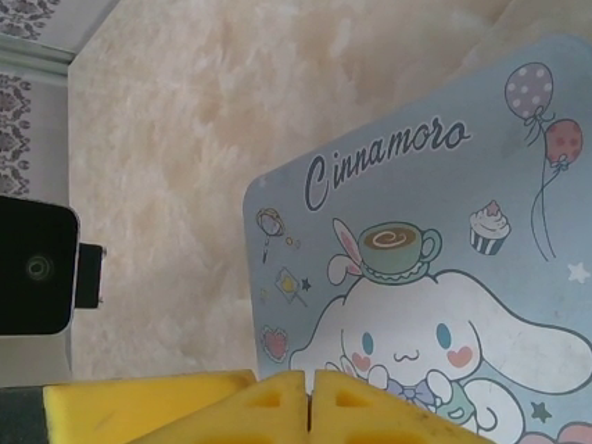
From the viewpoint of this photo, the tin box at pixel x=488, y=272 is 17.0 centimeters away.
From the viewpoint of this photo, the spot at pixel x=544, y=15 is 23.4 centimeters away.
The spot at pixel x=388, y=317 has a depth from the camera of 20.0 centimeters.
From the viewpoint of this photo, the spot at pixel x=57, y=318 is 17.5 centimeters away.
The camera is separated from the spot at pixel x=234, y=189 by 41.6 centimeters.
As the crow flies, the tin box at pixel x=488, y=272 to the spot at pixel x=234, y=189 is 27.2 centimeters.
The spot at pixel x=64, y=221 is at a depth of 18.1 centimeters.
